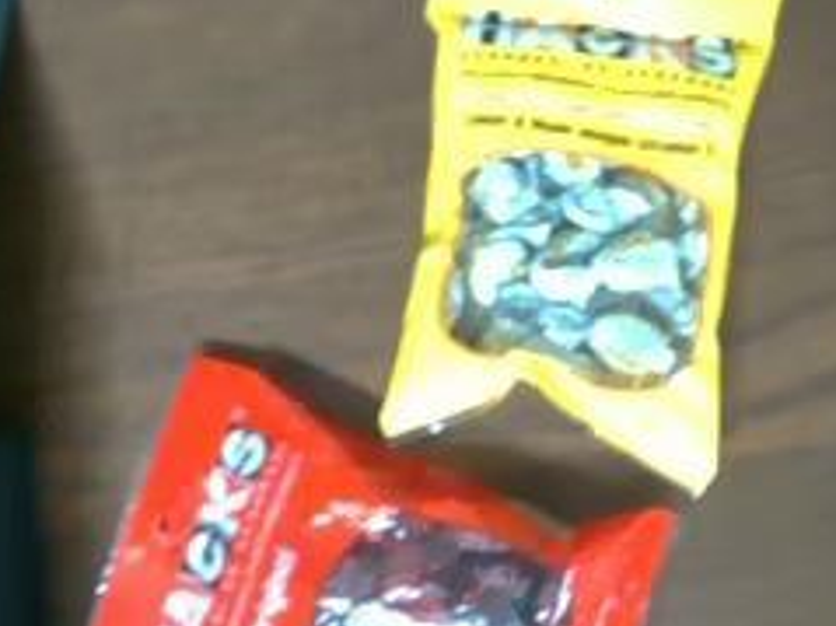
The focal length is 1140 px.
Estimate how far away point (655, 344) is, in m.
0.344
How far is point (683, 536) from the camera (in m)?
0.363
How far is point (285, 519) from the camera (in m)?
0.354
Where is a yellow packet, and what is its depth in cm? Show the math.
Location: (606, 47)
Edge pixels: (430, 186), (731, 230)
Apparent size = √((731 - 430)² + (230 - 186)²) = 304 px
Real size ≈ 9.5 cm
Depth = focal length · real size / apparent size = 1140 · 9.5 / 304 = 35.6 cm
